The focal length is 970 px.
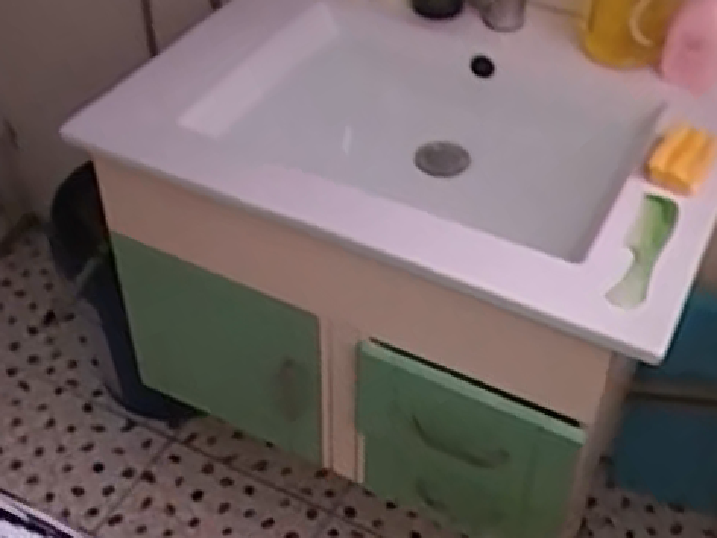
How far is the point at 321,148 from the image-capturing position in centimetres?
110.7

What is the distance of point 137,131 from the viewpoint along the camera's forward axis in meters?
1.011

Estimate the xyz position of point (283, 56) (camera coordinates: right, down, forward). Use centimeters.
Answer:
(-8.2, -23.2, 106.4)

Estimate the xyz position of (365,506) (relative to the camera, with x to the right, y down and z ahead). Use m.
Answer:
(0.012, 0.370, 1.543)

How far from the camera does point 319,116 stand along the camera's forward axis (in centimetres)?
108.2

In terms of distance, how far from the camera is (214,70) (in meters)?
1.033

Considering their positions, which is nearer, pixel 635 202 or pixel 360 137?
pixel 635 202

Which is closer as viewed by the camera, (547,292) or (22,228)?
(547,292)

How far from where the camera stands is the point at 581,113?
45.08 inches

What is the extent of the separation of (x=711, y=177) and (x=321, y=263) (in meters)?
0.387

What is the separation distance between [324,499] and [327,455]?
0.465 m

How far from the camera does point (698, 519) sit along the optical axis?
5.069 feet

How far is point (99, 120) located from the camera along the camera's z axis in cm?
100.5

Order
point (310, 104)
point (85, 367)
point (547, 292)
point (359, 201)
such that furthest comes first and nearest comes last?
point (85, 367), point (310, 104), point (359, 201), point (547, 292)

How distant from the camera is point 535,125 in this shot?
45.30 inches

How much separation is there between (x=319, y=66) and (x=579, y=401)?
0.450 metres

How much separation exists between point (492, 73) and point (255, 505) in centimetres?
80.0

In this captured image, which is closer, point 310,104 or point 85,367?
point 310,104

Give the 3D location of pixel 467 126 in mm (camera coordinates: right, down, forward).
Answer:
(129, -169, 1142)

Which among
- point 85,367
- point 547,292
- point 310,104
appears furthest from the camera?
point 85,367

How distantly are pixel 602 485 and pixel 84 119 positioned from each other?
3.298 feet

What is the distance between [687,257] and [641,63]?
0.351 metres

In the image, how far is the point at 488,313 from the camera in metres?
0.869
